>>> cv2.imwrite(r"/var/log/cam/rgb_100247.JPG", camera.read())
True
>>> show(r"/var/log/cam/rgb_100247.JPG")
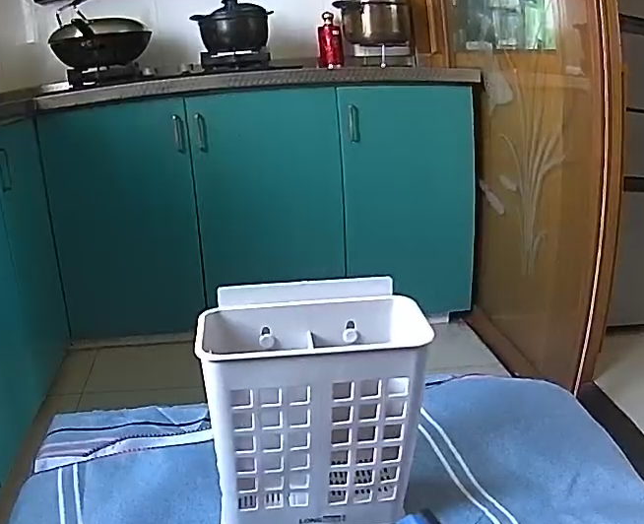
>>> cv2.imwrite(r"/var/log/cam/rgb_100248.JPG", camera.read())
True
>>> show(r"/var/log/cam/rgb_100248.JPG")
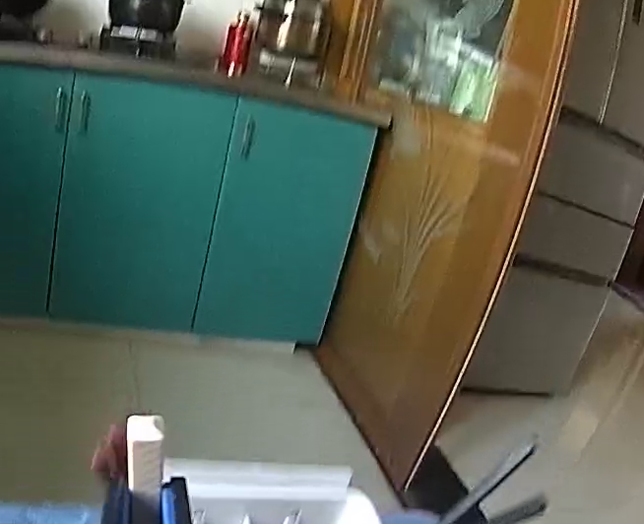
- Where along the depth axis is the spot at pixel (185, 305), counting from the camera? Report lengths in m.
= 1.73
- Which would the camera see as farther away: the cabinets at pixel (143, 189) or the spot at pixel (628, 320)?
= spot at pixel (628, 320)
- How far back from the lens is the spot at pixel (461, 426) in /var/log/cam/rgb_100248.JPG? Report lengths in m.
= 1.86
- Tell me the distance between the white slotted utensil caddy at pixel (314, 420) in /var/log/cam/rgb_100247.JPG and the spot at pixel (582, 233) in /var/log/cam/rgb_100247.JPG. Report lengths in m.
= 1.12
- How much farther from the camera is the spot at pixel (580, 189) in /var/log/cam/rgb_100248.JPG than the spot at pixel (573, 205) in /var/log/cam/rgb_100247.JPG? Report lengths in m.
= 0.57
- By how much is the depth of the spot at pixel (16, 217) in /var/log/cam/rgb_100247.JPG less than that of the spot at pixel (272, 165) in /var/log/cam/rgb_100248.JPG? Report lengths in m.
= 0.36
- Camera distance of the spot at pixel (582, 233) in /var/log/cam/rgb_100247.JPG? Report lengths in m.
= 1.30
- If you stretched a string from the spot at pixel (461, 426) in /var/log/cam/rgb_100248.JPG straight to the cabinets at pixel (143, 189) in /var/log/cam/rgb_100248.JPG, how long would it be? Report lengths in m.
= 1.20
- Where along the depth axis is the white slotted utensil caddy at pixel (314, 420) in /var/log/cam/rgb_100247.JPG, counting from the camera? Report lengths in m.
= 0.37
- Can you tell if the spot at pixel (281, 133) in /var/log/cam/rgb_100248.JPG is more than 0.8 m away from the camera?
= yes
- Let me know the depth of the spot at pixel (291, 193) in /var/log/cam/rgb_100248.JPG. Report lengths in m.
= 1.72
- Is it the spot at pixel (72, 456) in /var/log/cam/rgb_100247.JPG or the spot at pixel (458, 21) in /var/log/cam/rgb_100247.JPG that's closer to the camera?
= spot at pixel (72, 456) in /var/log/cam/rgb_100247.JPG
